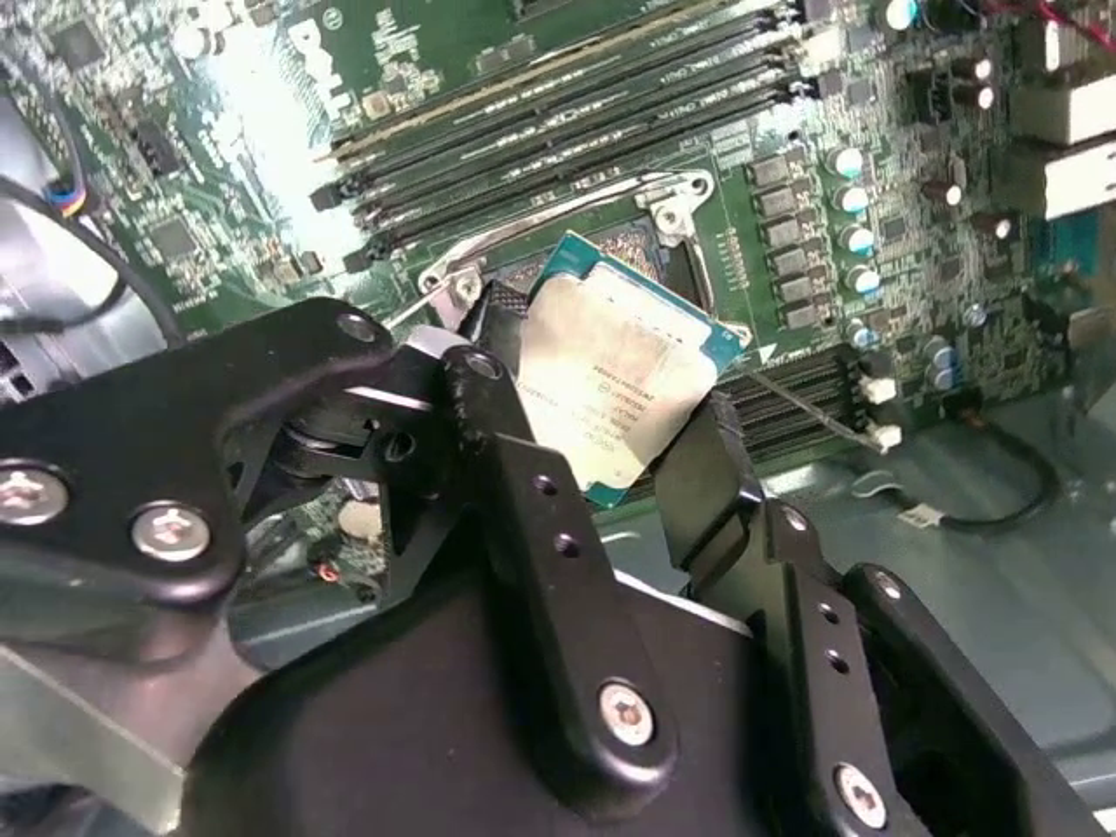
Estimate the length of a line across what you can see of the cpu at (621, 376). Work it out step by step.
Actual size ≈ 4.5 cm
Edges: (528, 299), (681, 426)
Size in the image = √((681 − 528)² + (426 − 299)²) = 199 px
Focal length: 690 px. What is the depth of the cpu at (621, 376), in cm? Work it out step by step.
Depth = focal length × actual size ÷ size in the image = 690 × 4.5 ÷ 199 = 15.6 cm
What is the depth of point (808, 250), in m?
0.234
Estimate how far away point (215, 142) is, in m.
0.216
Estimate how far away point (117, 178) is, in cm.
22.1
